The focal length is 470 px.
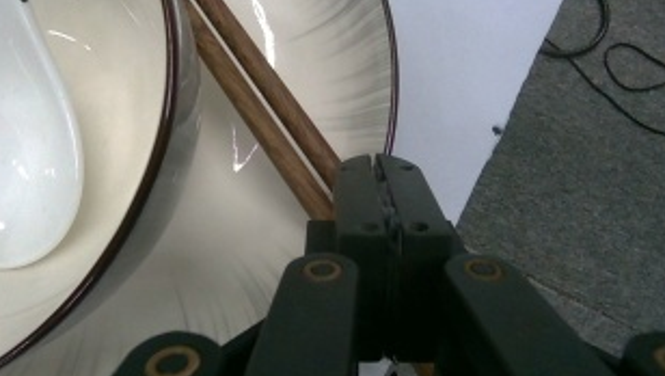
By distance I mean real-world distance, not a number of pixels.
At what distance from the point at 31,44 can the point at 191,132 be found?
45 millimetres

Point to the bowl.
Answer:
[152, 72]

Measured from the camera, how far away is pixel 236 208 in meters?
0.145

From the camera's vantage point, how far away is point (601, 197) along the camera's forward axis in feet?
2.758

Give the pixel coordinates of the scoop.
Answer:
[1, 152]

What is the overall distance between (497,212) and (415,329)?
2.608 ft

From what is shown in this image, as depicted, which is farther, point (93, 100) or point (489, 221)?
point (489, 221)

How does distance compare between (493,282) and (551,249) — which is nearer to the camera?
(493,282)

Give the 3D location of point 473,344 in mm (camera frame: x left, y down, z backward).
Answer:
(-19, 21, -63)

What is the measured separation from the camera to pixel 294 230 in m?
0.141

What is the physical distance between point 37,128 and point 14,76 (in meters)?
0.013

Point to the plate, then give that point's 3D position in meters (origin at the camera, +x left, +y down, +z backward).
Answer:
(331,39), at (0.000, -0.046, -0.142)

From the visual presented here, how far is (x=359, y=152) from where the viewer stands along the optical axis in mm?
136

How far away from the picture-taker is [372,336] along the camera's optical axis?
84mm

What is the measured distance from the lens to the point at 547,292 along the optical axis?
2.686 feet

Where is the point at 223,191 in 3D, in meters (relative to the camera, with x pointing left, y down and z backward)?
(0.034, 0.001, -0.145)

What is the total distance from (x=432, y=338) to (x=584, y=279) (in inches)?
34.11

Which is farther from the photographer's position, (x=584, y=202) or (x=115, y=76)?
(x=584, y=202)

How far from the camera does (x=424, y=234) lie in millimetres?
78

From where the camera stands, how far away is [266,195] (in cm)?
14.5
